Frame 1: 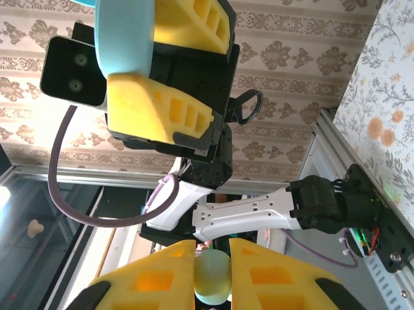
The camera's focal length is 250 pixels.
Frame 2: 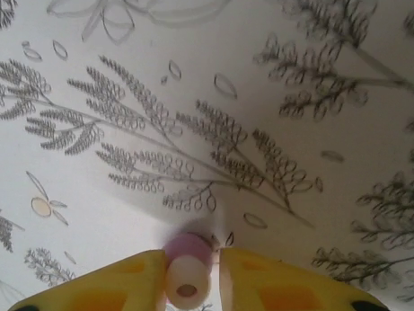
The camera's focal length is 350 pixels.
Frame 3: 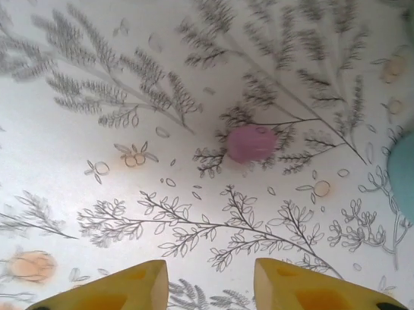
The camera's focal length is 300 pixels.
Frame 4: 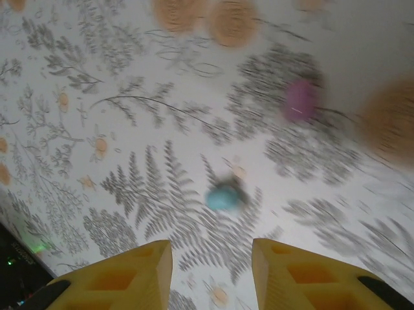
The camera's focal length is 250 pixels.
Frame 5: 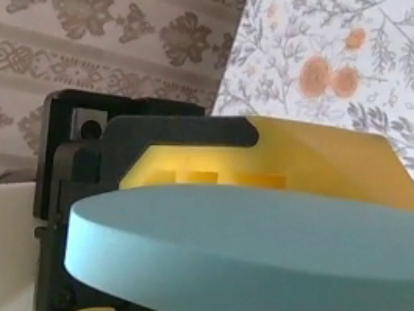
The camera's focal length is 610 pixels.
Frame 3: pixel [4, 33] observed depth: 110 mm.
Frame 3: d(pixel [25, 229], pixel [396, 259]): 201 mm.
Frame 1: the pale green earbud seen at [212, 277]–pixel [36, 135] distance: 842 mm.
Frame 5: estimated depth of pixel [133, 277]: 70 mm.
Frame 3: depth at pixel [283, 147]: 142 mm.
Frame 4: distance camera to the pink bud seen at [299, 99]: 126 mm.
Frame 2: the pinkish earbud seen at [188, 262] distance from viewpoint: 97 mm.
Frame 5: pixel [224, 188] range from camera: 92 mm.
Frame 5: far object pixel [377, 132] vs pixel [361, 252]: Pixel [377, 132].
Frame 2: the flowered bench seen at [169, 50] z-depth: 83 mm.
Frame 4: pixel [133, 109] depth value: 193 mm.
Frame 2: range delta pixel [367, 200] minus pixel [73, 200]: -31 mm.
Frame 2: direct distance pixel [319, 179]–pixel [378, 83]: 25 mm.
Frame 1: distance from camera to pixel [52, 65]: 166 mm.
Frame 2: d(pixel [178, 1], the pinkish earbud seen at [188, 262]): 67 mm.
